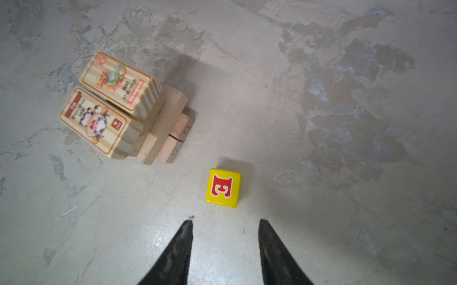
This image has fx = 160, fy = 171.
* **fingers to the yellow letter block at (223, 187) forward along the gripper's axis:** 50mm
